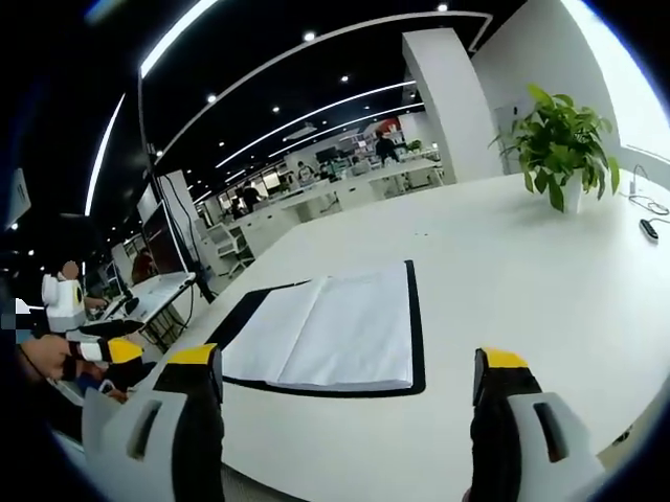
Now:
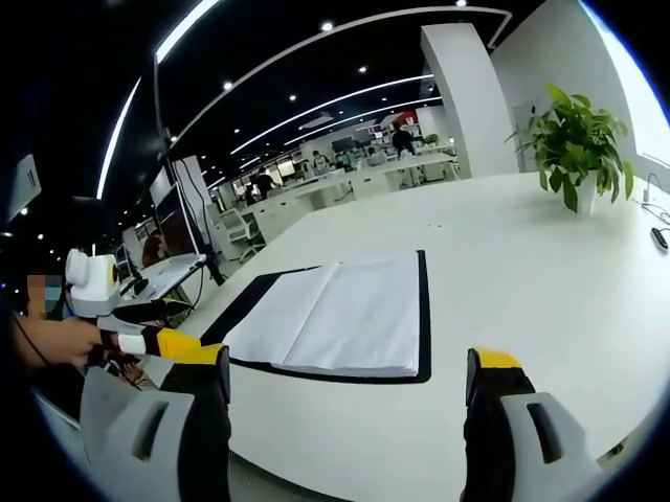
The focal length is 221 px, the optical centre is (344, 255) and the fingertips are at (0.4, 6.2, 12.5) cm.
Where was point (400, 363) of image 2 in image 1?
[394, 376]
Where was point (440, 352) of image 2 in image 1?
[433, 365]
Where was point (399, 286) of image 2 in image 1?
[389, 298]
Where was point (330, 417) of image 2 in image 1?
[328, 432]
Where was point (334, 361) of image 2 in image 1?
[328, 377]
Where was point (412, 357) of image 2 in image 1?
[406, 369]
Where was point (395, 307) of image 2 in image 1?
[386, 320]
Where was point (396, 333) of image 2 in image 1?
[388, 346]
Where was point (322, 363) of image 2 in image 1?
[317, 379]
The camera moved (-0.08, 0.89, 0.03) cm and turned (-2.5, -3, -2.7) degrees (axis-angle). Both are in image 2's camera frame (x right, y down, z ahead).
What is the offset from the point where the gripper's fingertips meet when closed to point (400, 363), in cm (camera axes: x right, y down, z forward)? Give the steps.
Same point in image 1: (394, 376)
Lens distortion: too large to triangulate
Estimated depth ≈ 22.5 cm
Right of the camera ≈ 6.4 cm
Down from the camera ≈ 12.4 cm
Offset = (right, down, depth) - fingertips = (6.4, 12.4, 22.5) - (0.4, 6.2, 12.5) = (6.0, 6.2, 10.0) cm
Would closing now pinch that exact spot? no
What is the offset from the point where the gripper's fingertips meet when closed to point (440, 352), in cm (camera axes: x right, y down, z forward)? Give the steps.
Same point in image 1: (433, 365)
Lens distortion: too large to triangulate
Estimated depth ≈ 23.5 cm
Right of the camera ≈ 11.8 cm
Down from the camera ≈ 12.0 cm
Offset = (right, down, depth) - fingertips = (11.8, 12.0, 23.5) - (0.4, 6.2, 12.5) = (11.4, 5.8, 11.0) cm
Would closing now pinch that exact spot? no
